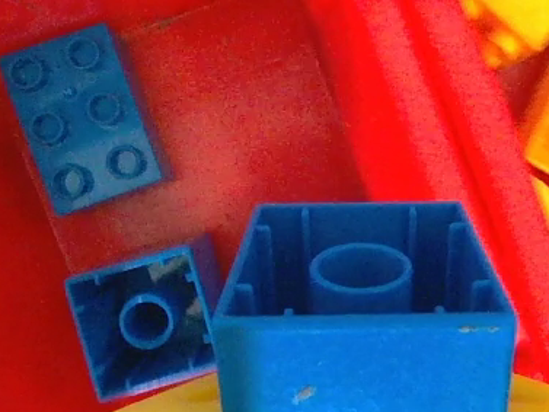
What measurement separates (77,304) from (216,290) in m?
0.04

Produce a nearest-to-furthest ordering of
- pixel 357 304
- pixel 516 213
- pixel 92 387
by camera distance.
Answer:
pixel 357 304
pixel 516 213
pixel 92 387

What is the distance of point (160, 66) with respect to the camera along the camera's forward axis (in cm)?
18.5

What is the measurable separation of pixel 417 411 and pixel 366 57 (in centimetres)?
8.2

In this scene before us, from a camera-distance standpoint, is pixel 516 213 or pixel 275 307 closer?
pixel 275 307

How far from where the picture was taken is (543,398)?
0.07 metres

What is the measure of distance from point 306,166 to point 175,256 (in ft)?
0.18

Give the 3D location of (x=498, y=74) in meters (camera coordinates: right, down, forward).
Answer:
(0.074, -0.043, 0.180)

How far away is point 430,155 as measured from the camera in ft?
0.36

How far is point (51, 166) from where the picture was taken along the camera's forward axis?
6.70 inches

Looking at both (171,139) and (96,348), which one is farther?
(171,139)

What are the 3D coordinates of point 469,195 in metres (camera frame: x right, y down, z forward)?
(0.039, -0.002, 0.110)

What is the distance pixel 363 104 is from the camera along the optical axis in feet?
0.46

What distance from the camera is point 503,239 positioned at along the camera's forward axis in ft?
0.36

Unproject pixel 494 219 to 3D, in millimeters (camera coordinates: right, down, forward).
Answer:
(44, 3, 110)

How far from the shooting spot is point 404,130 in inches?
4.41

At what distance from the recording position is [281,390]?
0.06 m

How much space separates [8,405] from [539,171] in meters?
0.16

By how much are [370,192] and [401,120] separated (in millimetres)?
65

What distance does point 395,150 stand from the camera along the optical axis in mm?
125

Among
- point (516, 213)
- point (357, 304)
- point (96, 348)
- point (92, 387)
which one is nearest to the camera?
point (357, 304)

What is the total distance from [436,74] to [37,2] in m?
0.10
